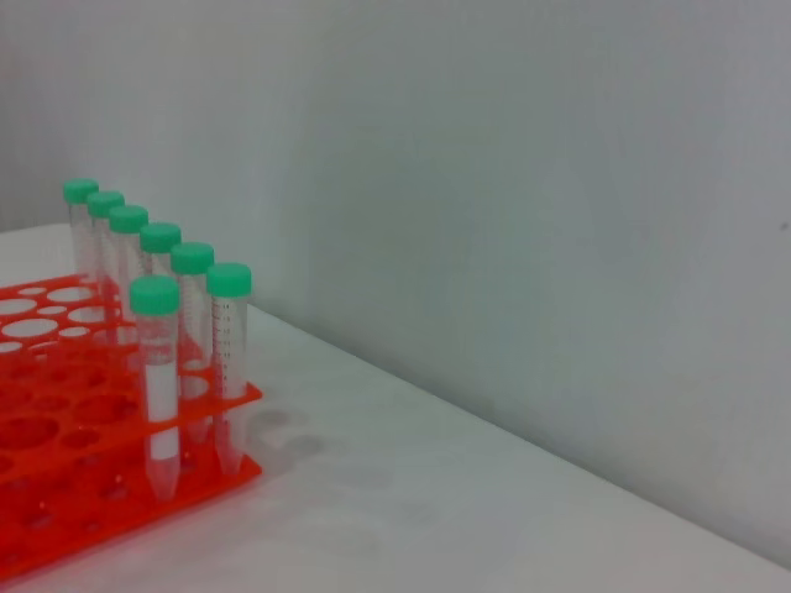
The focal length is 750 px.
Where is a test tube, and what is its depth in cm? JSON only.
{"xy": [152, 293], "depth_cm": 33.2}
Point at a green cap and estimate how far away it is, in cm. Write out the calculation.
Pixel: (229, 281)
Endpoints: (207, 280), (251, 280)
Size in the image = 251 - 207 = 44 px
Actual size ≈ 2.1 cm
Distance = focal length · actual size / size in the image = 750 · 2.1 / 44 = 35.8 cm
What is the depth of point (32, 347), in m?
0.451
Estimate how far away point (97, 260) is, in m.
0.478
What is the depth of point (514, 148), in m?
0.426
